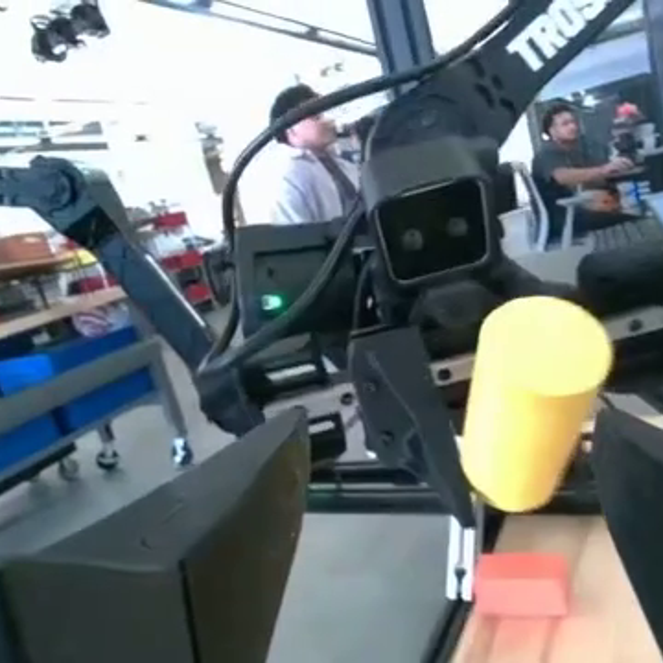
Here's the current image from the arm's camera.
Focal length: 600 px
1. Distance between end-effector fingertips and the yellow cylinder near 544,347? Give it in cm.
3.2 centimetres.
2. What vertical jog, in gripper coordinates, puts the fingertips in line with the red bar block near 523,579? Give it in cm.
Down: 24.1 centimetres.
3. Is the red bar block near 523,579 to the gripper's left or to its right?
Right.
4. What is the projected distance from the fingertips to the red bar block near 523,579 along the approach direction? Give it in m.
0.224 metres.
